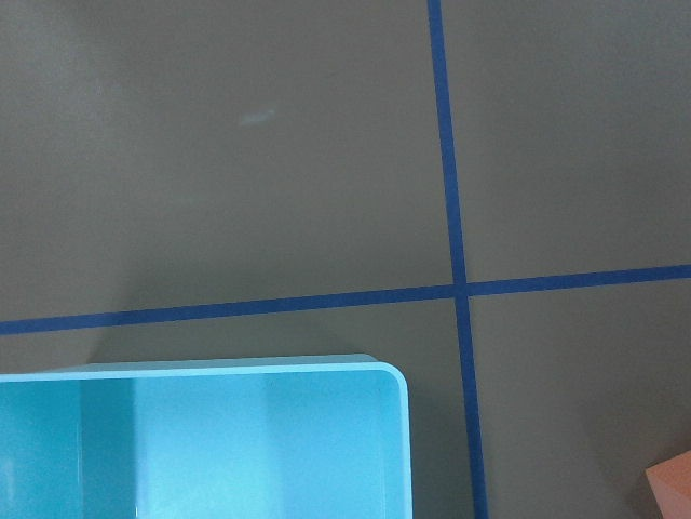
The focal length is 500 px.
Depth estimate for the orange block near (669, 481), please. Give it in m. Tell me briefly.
Relative to the camera, the orange block near (669, 481) sits at a depth of 0.348 meters.

